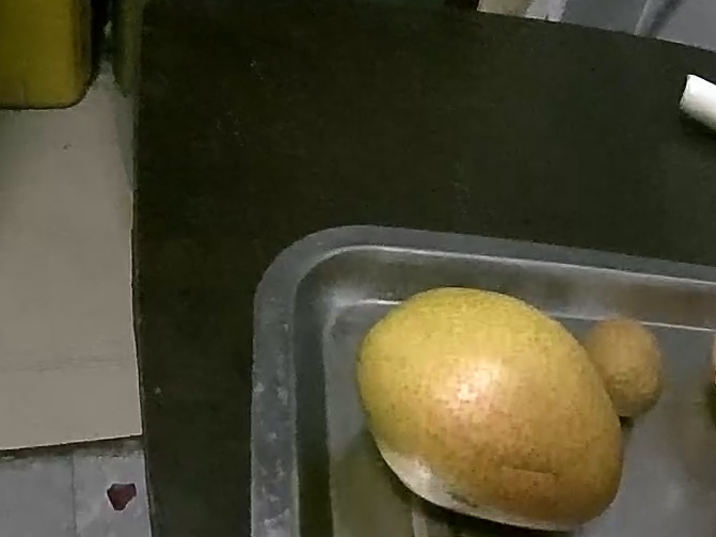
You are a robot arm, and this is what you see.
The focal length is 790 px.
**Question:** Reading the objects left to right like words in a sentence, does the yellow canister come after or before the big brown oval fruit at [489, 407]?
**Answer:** before

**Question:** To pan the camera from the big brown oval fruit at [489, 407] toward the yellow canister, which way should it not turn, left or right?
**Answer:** right

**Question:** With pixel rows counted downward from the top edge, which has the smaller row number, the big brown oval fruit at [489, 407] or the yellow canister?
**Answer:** the yellow canister

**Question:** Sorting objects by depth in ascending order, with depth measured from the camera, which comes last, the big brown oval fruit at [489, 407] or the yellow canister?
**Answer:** the yellow canister

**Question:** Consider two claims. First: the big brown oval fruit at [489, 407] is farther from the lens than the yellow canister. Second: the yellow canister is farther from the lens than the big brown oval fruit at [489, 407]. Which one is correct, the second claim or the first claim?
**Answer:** the second claim

